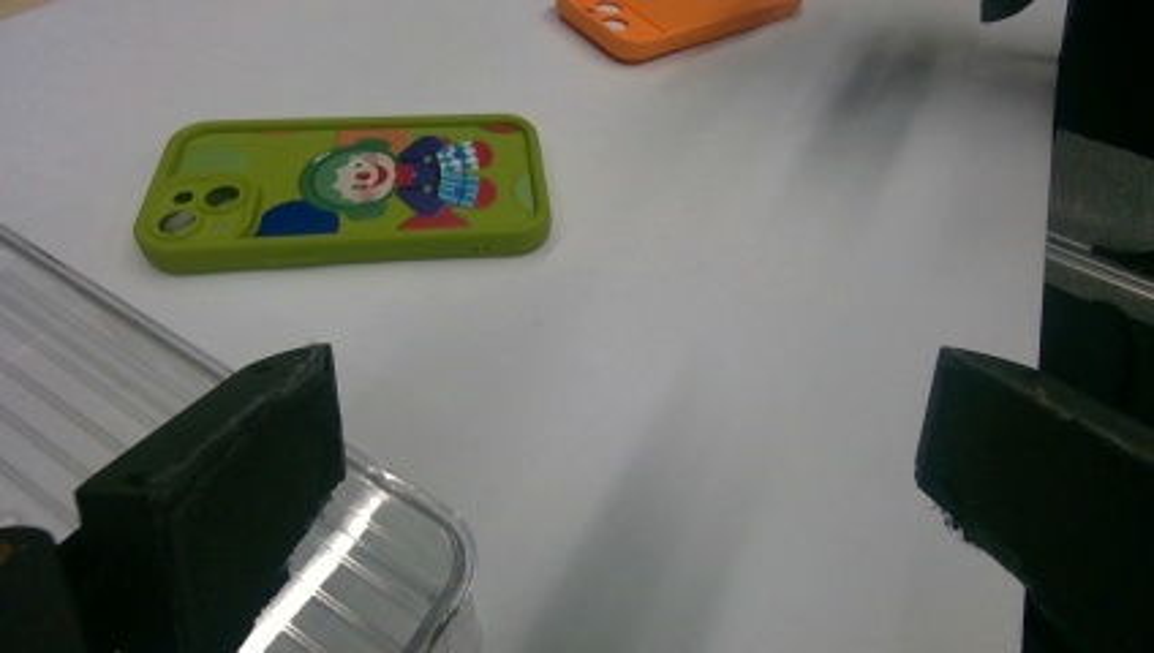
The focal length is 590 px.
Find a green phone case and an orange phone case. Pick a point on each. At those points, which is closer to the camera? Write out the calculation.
Green phone case: pixel (278, 194), depth ≈ 22.6 cm
Orange phone case: pixel (643, 28), depth ≈ 34.4 cm
Depths: 22.6 < 34.4
Closer: green phone case
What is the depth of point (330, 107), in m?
0.28
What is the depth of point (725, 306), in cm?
22.4
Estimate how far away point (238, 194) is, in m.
0.23
